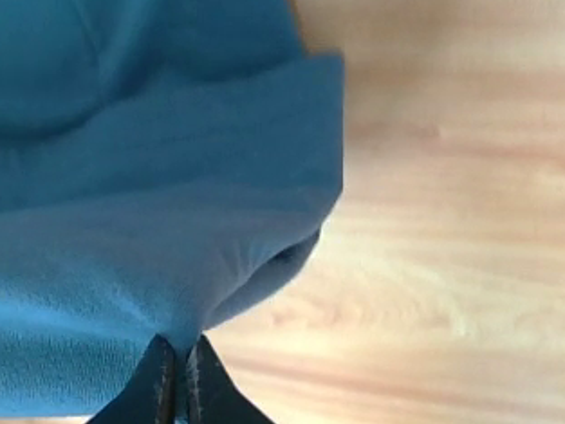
Find the distance between the spot at x=157, y=156 and the camera.
=> 29.1 cm.
Calculate the distance from the spot at x=116, y=179 to the spot at x=464, y=116.
=> The distance is about 14.3 cm.
between the spot at x=132, y=414 and the spot at x=123, y=181 which is further from camera
=> The spot at x=123, y=181 is further.
Estimate the camera's range to the spot at x=372, y=73.
=> The depth is 27.6 cm.
camera to the spot at x=356, y=341 distance pls
=> Maybe 34.1 cm.
Estimate the distance between the camera and the spot at x=464, y=116.
=> 27.6 cm, roughly.
How far is the spot at x=116, y=179 from where the picture was taken?
=> Close to 29.8 cm.
